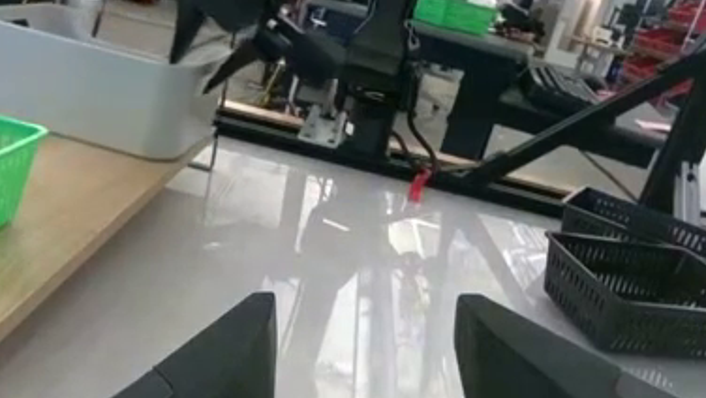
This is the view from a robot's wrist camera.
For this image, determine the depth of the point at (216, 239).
In camera coordinates, the point at (216, 239) has a depth of 501 mm.
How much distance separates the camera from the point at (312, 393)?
The range from the camera to the point at (312, 393) is 375 mm.
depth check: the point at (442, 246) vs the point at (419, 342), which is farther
Of the point at (442, 246) and the point at (419, 342), the one with the larger depth is the point at (442, 246).
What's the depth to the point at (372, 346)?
The distance between the lens and the point at (372, 346) is 432 mm.
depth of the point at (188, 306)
From the lens, the point at (188, 306) is about 417 mm away.
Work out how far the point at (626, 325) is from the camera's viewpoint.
The point at (626, 325) has a depth from the camera of 490 mm.
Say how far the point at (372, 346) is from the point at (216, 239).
The point at (372, 346) and the point at (216, 239) are 161 mm apart.
